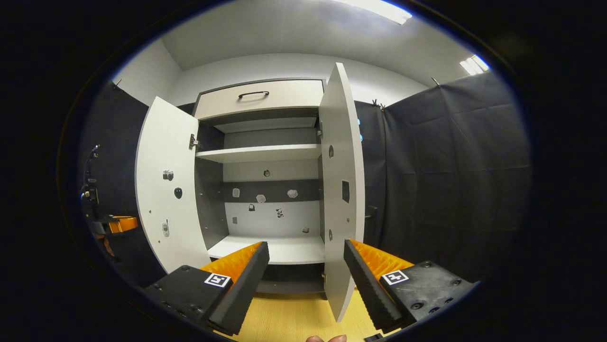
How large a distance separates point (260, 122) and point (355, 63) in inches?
66.94

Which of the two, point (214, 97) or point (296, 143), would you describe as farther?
point (296, 143)

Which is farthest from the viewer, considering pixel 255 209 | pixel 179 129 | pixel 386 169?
pixel 386 169

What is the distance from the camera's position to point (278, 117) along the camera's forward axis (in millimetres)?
575

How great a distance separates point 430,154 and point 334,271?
2.993ft

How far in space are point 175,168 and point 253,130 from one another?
0.480 m

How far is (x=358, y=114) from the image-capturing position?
1.070 metres

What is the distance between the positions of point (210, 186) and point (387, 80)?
2114mm

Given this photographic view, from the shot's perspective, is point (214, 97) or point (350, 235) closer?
point (350, 235)

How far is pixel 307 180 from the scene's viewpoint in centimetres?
74.7

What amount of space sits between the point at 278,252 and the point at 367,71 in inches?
82.38

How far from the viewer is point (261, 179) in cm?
72.5

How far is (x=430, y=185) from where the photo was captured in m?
0.686

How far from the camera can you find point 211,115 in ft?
1.486

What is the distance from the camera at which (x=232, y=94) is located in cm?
46.8

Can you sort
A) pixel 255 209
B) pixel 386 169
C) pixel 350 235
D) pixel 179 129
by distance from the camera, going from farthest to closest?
pixel 386 169 > pixel 255 209 > pixel 179 129 > pixel 350 235

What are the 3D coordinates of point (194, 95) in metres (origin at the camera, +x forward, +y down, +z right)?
(0.994, -0.869, -1.065)

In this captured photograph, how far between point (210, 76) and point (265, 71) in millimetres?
598

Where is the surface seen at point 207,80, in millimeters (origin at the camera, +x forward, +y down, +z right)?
(1025, -1088, -983)

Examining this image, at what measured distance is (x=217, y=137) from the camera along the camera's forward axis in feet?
2.103

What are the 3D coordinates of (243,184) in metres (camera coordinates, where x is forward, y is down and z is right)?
(0.715, 0.052, -0.303)

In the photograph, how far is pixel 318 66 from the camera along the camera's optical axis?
1.208m

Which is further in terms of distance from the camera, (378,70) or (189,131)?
(378,70)
